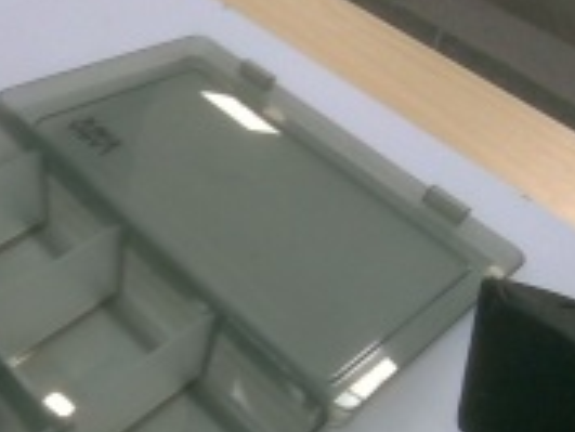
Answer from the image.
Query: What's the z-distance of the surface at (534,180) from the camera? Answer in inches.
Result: Depth: 16.2in.
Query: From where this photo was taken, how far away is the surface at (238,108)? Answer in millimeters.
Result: The surface at (238,108) sits about 367mm away.
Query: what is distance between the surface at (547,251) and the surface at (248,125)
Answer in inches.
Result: ~5.8in
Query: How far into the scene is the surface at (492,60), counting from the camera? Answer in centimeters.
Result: That's 167.9cm.
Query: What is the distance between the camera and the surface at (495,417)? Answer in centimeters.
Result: Depth: 9.0cm.
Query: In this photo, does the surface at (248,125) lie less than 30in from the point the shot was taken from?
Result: yep
